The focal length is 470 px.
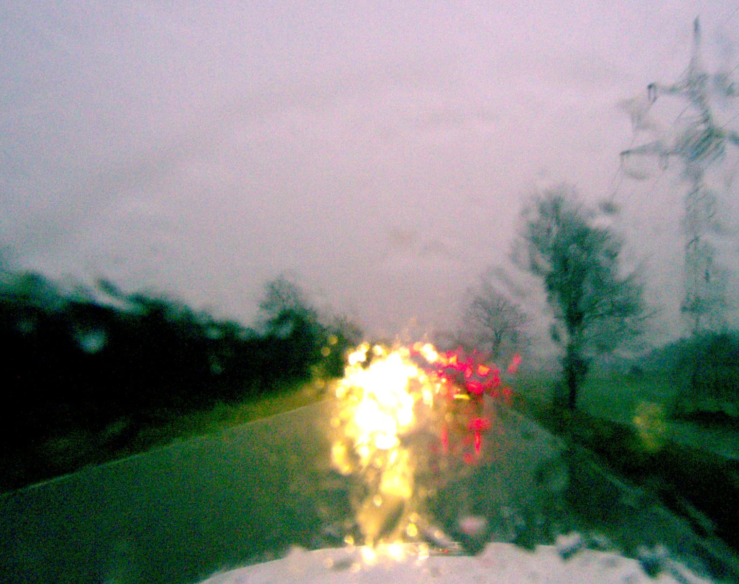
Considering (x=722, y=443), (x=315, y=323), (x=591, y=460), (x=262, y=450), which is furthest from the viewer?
(x=315, y=323)

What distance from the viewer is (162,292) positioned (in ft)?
88.8

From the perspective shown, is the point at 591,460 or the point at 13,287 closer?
the point at 591,460

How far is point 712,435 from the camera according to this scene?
2699 centimetres

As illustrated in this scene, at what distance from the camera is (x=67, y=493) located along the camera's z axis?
6.12 meters

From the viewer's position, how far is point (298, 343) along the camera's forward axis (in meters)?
37.8

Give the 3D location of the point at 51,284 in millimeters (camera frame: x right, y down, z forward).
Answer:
(-11062, -83, 18857)

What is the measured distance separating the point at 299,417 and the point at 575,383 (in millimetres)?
15388

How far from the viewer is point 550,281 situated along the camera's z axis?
72.6 feet

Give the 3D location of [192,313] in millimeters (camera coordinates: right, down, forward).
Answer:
(-8921, 1246, 26194)

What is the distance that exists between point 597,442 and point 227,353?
2147cm

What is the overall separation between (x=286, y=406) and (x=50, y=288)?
9.06 m

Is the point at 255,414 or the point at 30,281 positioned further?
the point at 30,281

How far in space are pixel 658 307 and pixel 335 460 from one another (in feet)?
59.8

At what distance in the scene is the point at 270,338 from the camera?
1309 inches

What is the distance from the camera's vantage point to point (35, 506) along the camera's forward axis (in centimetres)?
562

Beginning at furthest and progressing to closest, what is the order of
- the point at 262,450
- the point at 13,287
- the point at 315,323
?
the point at 315,323, the point at 13,287, the point at 262,450

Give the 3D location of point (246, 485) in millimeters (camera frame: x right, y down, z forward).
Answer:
(-1571, 2478, 6116)

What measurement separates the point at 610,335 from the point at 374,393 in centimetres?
1252

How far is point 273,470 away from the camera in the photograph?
23.0ft

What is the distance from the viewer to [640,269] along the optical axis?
74.4 feet

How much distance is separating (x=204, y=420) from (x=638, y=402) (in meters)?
11.3

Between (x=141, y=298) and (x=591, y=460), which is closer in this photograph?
(x=591, y=460)
